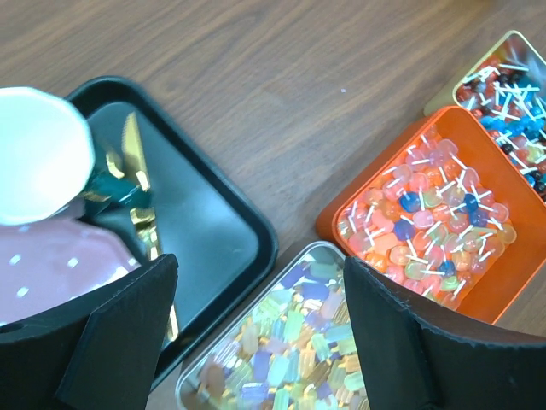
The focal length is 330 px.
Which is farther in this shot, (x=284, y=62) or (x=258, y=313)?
(x=284, y=62)

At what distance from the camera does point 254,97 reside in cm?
34.6

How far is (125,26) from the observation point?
328 millimetres

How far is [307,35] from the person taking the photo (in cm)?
36.1

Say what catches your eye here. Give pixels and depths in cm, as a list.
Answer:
- pastel candies (290, 359): 32.9 cm
- gold utensil (131, 171): 31.4 cm
- black tray (204, 222): 32.8 cm

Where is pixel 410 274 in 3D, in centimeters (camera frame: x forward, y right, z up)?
(35.7, 14.2, -7.2)

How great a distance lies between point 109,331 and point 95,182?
16.1 centimetres

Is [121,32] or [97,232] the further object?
[121,32]

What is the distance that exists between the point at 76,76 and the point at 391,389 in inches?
14.38

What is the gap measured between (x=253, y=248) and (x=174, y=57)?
0.21 m

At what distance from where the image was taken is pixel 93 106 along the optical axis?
0.31 metres

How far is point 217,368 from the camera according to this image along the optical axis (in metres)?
0.32

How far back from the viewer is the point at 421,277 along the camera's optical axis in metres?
0.36

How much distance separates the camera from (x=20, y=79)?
308 millimetres

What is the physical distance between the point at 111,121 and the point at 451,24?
40.0cm

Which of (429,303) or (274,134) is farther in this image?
(274,134)

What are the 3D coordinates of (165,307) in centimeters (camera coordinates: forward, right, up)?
(13.1, -4.5, -3.9)

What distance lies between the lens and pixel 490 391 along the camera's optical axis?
2.13 inches
